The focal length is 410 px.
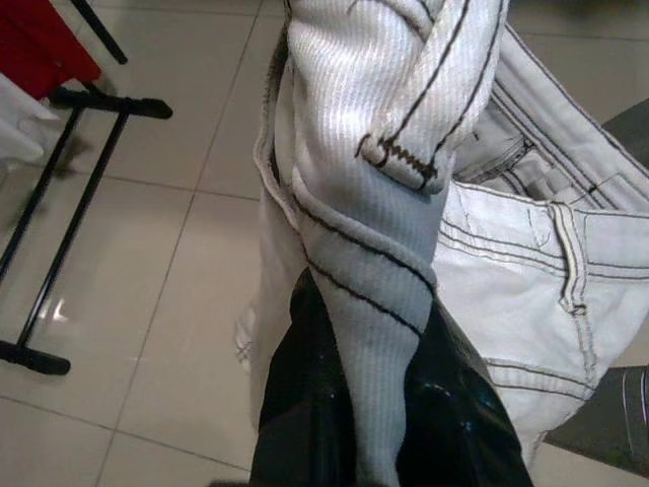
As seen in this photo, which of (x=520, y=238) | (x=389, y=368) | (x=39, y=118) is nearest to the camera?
(x=389, y=368)

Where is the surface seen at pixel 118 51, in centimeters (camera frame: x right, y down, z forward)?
(-55.8, -51.1, 109.9)

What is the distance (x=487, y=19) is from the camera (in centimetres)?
6.2

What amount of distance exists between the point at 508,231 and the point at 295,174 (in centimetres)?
9.8

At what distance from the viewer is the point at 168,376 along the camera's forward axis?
85.2 centimetres

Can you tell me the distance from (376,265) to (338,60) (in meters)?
0.03

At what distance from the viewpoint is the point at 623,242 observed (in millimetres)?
165

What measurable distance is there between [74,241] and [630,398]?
1.06 m

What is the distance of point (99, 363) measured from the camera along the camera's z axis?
878mm

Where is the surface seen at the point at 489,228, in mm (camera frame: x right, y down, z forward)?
(53, -5, 135)

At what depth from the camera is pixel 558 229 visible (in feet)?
0.49

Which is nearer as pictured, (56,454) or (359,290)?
(359,290)

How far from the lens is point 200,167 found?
97.1 cm

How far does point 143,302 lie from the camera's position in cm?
90.1

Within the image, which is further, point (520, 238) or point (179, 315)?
point (179, 315)

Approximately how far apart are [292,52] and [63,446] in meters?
1.05

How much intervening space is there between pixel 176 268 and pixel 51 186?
42.4cm

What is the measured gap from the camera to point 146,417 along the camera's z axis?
83.8 centimetres

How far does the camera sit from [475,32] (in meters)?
0.06

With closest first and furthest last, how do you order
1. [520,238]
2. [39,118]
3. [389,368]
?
[389,368] → [520,238] → [39,118]

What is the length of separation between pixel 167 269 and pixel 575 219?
88.2 centimetres

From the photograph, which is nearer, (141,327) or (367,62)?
(367,62)

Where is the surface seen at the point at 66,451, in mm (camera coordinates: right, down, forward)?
(-533, 428, 843)
